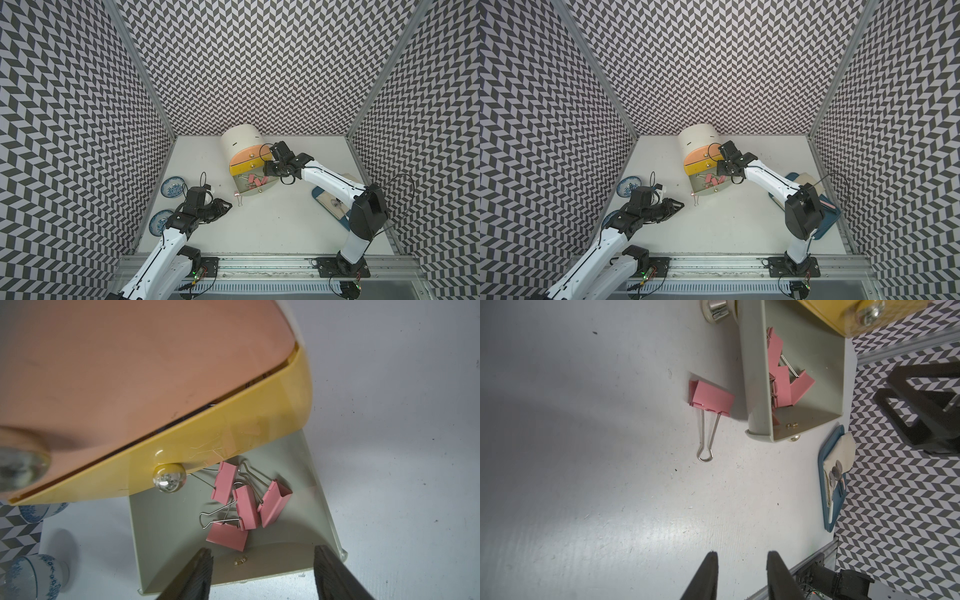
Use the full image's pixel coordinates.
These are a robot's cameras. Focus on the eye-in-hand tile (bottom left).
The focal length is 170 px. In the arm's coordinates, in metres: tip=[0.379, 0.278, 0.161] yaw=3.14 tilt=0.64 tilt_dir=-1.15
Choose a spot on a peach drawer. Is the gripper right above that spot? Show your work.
Peach drawer: pixel (129, 365)
Where the gripper would land: (280, 509)
Offset right in the image ≈ -0.020 m
Offset up in the image ≈ 0.068 m
Image right, in the arm's axes = (cos(yaw), sin(yaw)) = (cos(3.14), sin(3.14)) = (-1.000, 0.002)
Image up, in the arm's axes = (-sin(yaw), cos(yaw)) = (-0.002, -1.000)
Move = offset right × image right + offset up × image up = -0.020 × (-1.000, 0.002) + 0.068 × (-0.002, -1.000) = (0.020, -0.068) m
Target = tip + move = (0.379, 0.278) + (0.020, -0.068) = (0.399, 0.210) m
Distance to move = √(0.020² + (-0.068)²) = 0.071 m
Lined up (within 0.02 m)? 0.071 ≥ 0.02, so no
